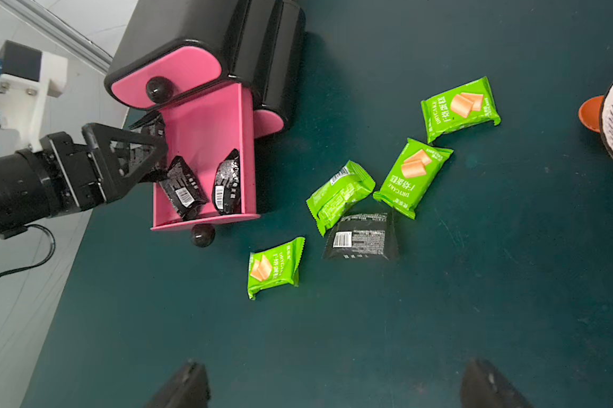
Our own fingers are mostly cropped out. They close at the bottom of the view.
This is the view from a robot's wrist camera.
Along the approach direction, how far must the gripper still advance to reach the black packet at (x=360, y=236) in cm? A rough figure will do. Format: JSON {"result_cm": 25}
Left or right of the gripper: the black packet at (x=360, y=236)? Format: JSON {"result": "right"}
